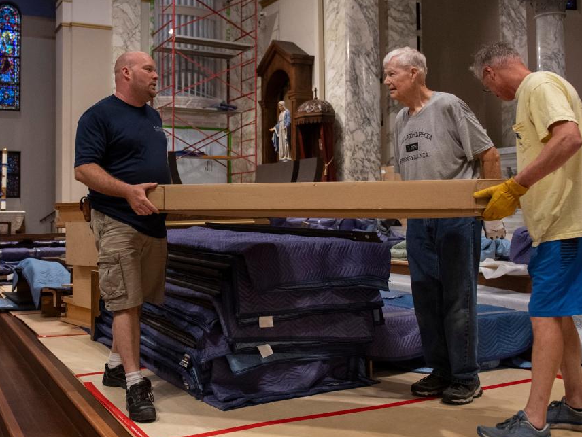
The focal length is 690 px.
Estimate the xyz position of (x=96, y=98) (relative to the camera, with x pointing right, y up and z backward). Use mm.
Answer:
(-3918, 2415, -13925)

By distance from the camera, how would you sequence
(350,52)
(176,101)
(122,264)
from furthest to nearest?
1. (176,101)
2. (350,52)
3. (122,264)

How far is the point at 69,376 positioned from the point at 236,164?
1135 cm

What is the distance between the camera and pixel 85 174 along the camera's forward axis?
2597mm

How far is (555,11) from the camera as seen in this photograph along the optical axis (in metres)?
10.5

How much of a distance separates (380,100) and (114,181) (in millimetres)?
9085

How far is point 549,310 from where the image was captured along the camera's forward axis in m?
2.17

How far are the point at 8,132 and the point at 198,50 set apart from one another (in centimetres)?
669

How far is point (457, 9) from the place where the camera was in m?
14.2

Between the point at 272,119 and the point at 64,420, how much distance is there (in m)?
10.8

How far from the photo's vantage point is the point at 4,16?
18.0m

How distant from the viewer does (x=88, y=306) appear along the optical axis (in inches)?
181

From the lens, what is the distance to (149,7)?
47.3 ft

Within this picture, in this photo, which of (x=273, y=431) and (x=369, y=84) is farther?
(x=369, y=84)

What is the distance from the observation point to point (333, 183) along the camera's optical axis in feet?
6.86

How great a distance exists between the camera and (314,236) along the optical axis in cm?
322

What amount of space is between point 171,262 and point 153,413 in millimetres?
897

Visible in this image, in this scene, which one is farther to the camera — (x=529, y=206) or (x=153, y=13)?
(x=153, y=13)

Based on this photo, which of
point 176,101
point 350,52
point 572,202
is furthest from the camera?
point 176,101

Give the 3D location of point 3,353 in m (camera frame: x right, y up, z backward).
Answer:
(-1.75, -0.82, -4.19)

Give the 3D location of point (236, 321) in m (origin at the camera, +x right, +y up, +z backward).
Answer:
(-0.22, -0.41, -2.77)

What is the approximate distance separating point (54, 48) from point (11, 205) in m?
4.37
